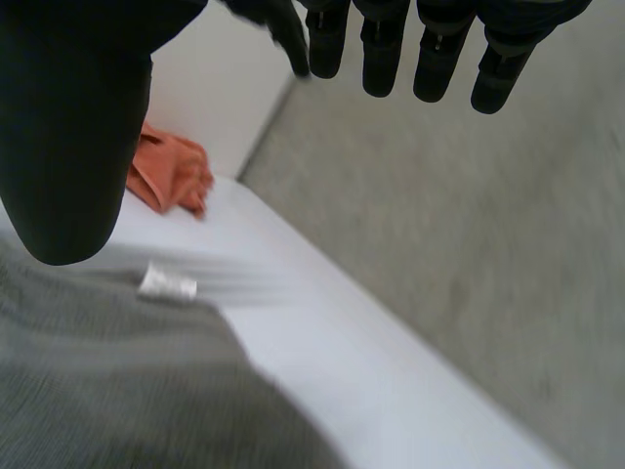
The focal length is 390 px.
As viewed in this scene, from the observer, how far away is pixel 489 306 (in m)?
0.626

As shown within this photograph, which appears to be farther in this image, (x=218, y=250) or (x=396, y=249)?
(x=396, y=249)

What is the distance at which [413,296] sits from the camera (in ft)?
2.305

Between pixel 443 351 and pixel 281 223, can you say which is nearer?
pixel 443 351

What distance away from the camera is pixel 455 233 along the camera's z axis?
0.674 m

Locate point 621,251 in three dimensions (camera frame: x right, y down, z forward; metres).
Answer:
(0.440, 0.029, 0.536)

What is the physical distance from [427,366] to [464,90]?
0.488 m

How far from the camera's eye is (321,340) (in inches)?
18.97

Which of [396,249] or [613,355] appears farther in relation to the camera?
[396,249]

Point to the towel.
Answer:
(108, 392)

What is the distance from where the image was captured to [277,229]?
0.805 m

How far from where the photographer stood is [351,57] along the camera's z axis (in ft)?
2.805

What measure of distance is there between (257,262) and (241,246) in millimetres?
40

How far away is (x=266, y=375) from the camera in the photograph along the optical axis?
36.0 cm

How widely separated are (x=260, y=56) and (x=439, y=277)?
591mm

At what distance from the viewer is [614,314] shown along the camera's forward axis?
532mm

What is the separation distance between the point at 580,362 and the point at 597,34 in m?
0.496

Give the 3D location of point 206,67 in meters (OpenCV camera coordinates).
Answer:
(-0.205, -0.326, 0.764)

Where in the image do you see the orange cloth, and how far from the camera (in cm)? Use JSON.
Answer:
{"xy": [167, 171], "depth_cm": 54.8}
